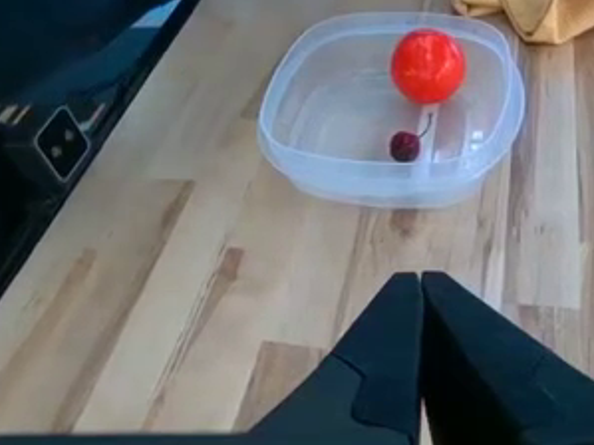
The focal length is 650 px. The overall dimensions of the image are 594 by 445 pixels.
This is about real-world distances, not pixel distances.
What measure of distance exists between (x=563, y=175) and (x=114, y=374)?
1.019ft

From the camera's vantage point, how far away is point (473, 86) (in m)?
0.485

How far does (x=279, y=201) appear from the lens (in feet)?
1.494

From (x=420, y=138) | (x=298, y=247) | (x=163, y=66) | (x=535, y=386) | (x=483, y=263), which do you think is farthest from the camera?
(x=163, y=66)

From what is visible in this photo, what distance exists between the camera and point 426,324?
0.279ft

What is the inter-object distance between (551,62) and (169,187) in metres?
0.317

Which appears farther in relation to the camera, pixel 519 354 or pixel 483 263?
pixel 483 263

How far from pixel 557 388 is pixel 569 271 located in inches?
13.30

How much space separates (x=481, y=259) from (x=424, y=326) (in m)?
0.323

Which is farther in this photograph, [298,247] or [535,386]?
[298,247]

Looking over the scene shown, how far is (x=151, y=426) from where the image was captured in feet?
1.184

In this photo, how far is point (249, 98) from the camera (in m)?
0.539

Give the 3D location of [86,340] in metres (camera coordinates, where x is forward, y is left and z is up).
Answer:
(0.408, 0.126, -0.071)

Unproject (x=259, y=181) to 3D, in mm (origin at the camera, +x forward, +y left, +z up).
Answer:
(471, 26, 30)

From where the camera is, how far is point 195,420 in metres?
0.359

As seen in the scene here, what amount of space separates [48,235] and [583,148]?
382 mm

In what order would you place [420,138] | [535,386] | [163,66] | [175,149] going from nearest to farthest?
[535,386]
[420,138]
[175,149]
[163,66]

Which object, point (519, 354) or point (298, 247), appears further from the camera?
point (298, 247)

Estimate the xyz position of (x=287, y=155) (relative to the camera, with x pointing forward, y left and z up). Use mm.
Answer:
(435, 6, 45)

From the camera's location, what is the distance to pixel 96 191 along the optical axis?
19.47 inches

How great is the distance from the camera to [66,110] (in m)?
0.490

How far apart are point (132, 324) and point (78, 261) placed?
0.073m

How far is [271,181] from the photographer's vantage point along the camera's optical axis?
469mm
